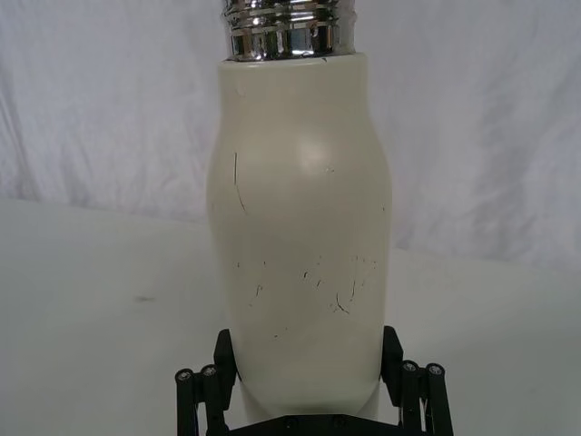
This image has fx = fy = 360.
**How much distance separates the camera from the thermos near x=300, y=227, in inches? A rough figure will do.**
The depth is 4 inches.

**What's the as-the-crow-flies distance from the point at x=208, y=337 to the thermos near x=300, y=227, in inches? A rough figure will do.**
It comes to 9 inches.

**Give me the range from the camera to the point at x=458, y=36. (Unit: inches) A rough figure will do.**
About 15 inches.

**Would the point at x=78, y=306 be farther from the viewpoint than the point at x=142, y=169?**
no

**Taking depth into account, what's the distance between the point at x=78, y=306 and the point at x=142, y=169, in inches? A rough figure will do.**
Just about 11 inches.

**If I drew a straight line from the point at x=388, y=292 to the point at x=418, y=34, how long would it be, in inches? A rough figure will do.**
About 11 inches, straight-line.

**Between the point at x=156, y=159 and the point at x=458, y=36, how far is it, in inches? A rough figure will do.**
It comes to 17 inches.

